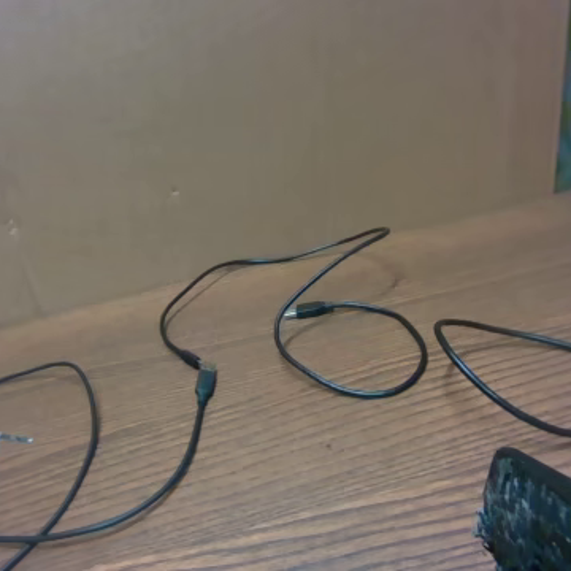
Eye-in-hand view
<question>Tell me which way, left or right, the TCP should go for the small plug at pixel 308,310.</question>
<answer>right</answer>
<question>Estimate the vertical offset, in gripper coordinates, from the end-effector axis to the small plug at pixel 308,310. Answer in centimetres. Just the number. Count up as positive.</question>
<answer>-16.3</answer>
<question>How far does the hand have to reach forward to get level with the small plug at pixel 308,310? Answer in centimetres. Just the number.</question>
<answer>37.8</answer>
